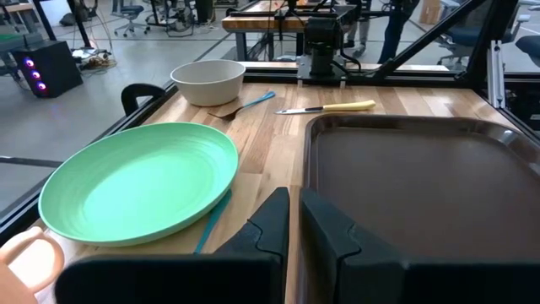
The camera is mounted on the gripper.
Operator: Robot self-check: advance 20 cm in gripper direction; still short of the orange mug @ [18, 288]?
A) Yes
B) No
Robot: B
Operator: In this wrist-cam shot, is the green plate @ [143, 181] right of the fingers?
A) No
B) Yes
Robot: A
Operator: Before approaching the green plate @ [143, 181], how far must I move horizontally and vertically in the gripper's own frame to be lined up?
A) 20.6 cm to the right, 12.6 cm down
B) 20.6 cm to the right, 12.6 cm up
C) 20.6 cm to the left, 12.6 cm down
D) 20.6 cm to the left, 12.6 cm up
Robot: C
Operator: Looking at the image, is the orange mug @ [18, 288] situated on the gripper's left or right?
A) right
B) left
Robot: B
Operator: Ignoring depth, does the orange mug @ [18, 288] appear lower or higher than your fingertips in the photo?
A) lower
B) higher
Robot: A
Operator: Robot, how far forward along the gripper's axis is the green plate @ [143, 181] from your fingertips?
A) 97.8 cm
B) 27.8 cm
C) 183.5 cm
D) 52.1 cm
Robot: B
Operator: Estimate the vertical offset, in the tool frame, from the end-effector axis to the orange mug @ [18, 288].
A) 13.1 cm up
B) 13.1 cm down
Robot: B
